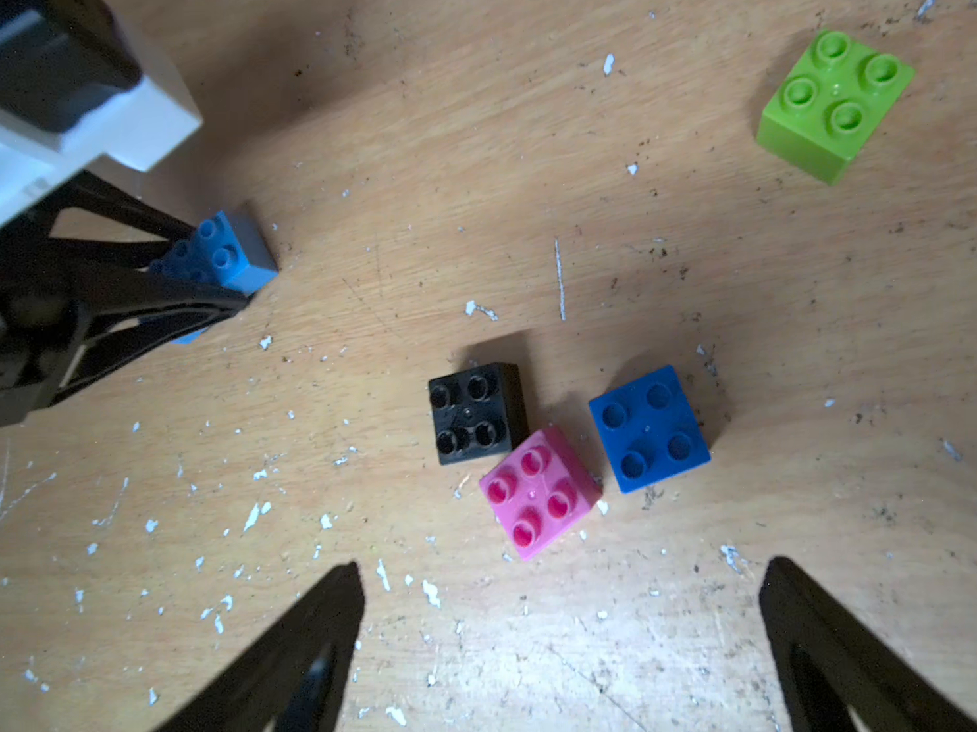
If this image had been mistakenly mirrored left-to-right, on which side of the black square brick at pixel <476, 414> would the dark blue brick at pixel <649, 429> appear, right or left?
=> left
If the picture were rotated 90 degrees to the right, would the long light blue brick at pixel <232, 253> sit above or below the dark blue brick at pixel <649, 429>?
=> above
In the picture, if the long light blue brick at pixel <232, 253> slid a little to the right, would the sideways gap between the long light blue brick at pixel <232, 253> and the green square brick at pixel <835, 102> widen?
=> no
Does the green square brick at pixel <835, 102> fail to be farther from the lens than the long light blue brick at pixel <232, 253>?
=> yes
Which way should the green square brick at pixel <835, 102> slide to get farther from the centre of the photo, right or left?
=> right
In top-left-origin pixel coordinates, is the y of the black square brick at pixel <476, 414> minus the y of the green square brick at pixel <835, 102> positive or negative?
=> positive
